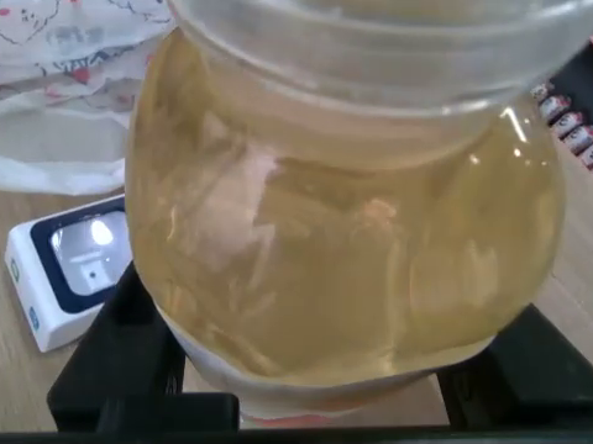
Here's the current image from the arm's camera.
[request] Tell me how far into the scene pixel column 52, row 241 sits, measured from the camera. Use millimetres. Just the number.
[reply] 290
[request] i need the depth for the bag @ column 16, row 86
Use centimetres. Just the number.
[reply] 40.6
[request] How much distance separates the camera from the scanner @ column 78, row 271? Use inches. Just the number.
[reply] 11.4
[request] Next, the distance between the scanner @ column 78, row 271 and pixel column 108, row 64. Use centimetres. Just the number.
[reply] 28.7
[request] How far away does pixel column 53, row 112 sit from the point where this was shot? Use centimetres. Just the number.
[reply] 41.2
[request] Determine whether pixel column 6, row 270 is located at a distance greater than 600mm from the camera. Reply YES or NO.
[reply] NO
